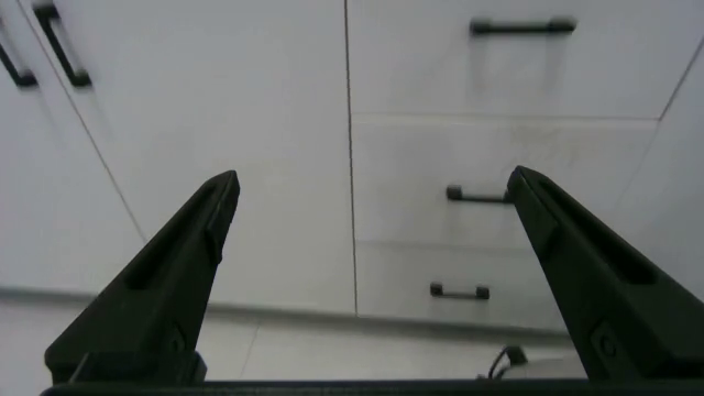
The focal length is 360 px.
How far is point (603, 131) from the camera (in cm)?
43.2
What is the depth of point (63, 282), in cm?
75.7
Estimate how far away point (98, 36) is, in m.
0.44
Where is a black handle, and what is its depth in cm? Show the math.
Pixel: (558, 26)
Edges: (470, 28), (575, 26)
Apparent span = √((575 − 470)² + (28 − 26)²) = 105 px
True span ≈ 10.5 cm
Distance from the camera = focal length × true span / apparent span = 360 × 10.5 / 105 = 36.0 cm
